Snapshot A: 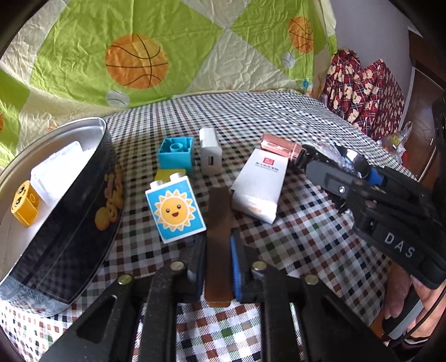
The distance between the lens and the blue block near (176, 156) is 15.1 cm.
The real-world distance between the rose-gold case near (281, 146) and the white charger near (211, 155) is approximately 8.0 cm.
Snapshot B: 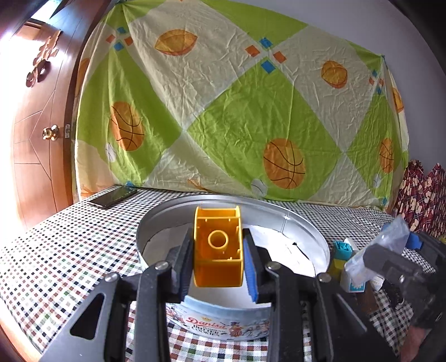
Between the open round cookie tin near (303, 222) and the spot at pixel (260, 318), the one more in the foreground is the spot at pixel (260, 318).
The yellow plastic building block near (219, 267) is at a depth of 10.2 cm.
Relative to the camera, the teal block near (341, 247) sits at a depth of 23.1 cm.
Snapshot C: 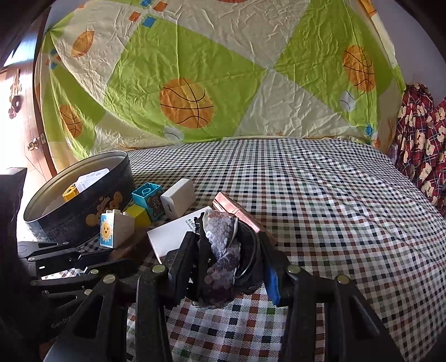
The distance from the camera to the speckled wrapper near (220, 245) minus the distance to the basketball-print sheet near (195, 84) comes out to -29.8 cm.
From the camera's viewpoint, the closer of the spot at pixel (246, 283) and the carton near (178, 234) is the spot at pixel (246, 283).
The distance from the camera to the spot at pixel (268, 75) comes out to 37.3 cm.
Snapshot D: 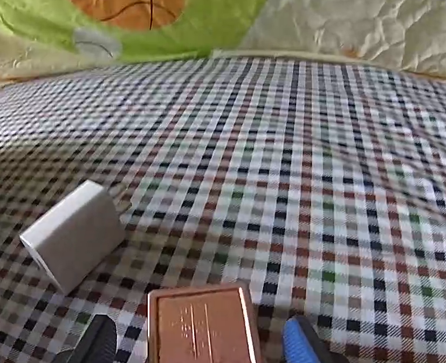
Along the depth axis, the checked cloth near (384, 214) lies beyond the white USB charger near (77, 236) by 3.8 cm.
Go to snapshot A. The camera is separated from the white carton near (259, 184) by 14.5 cm.
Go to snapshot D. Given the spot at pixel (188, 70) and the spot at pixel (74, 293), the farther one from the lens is the spot at pixel (188, 70).
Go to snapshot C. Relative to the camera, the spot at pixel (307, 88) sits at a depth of 37.7 cm.
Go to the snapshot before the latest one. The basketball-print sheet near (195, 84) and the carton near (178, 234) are 41.5 cm apart.
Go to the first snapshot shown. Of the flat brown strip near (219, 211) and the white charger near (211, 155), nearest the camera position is the flat brown strip.
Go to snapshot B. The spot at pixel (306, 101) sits 44.2 cm from the camera.
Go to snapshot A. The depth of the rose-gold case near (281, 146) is 17.7 cm.
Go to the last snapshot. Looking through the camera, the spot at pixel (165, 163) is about 23.4 cm away.
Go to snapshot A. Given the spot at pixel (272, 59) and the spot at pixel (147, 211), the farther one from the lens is the spot at pixel (272, 59).
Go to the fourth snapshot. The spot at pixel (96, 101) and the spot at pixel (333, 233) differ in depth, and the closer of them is the spot at pixel (333, 233).
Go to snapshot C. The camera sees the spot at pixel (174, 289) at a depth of 6.7 cm.
